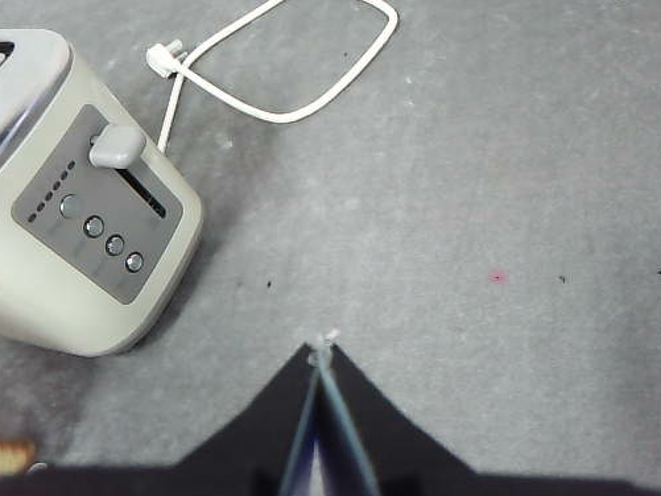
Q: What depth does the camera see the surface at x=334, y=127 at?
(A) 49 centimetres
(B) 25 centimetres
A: (A) 49 centimetres
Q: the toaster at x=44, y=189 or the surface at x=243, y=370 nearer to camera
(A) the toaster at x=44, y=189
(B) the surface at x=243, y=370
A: (A) the toaster at x=44, y=189
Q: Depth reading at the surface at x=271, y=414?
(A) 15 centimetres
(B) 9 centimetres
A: (B) 9 centimetres
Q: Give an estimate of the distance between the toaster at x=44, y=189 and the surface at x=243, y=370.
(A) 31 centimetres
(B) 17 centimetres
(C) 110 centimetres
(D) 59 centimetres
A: (B) 17 centimetres
